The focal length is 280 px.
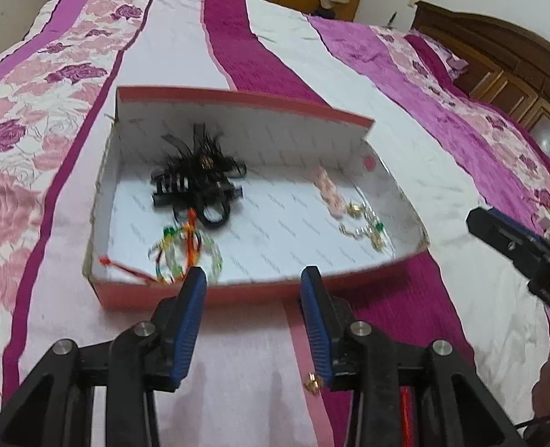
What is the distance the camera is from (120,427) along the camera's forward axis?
0.041 metres

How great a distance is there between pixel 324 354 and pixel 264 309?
0.129 meters

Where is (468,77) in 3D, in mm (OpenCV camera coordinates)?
(1079, -758, 1100)

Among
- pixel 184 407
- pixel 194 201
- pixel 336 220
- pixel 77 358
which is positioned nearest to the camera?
pixel 77 358

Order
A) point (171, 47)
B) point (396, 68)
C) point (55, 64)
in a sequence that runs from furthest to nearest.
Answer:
point (396, 68), point (171, 47), point (55, 64)

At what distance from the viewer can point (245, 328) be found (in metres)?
0.188

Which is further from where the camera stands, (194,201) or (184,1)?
(184,1)

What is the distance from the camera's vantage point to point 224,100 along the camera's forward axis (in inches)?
9.23

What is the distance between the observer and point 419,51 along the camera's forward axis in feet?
3.920

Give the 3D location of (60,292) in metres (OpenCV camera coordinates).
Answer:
(-0.154, 0.053, 0.155)

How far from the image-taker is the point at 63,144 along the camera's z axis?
0.773ft

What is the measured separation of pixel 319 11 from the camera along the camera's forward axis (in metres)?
2.015

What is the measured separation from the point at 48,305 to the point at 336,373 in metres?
0.194

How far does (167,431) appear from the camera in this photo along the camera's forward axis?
126 millimetres

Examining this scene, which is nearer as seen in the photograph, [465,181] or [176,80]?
[176,80]

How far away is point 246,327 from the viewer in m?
0.189

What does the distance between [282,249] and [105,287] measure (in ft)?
0.483

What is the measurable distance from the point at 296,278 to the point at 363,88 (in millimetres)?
644

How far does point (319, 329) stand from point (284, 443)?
119 mm

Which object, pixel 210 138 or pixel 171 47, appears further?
pixel 171 47

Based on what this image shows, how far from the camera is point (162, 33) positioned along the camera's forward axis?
1.971 ft

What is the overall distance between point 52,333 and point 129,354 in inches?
5.40

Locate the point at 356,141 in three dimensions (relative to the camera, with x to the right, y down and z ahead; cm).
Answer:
(9.9, -9.6, 31.5)
